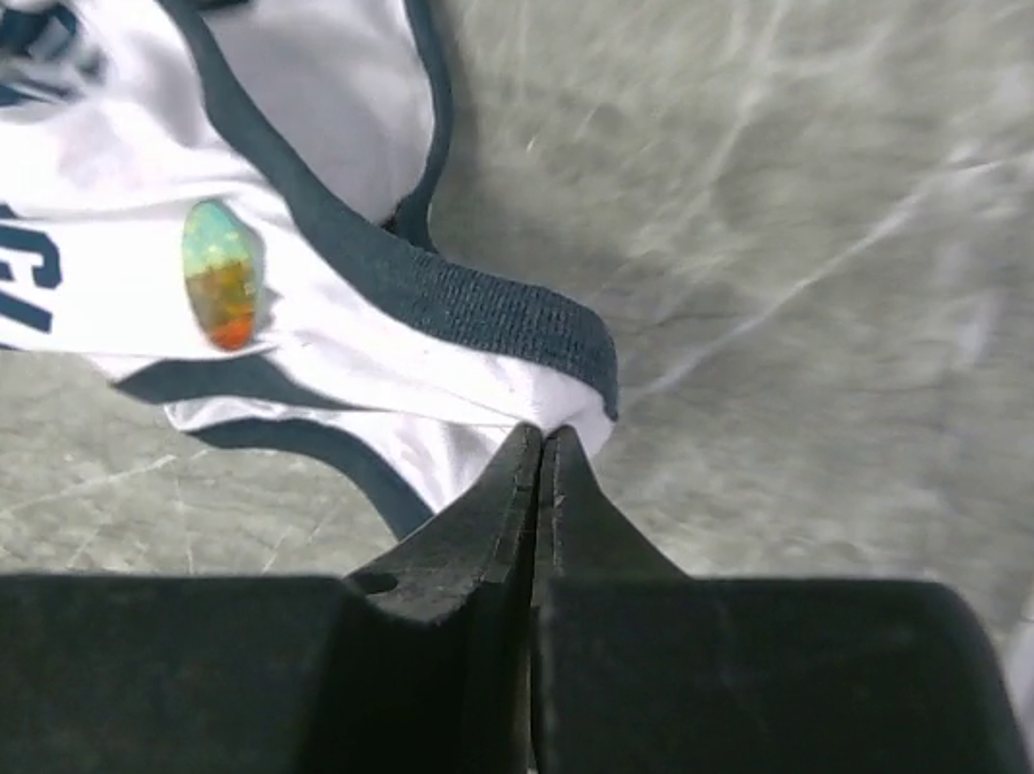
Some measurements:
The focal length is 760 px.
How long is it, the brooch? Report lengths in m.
0.048 m.
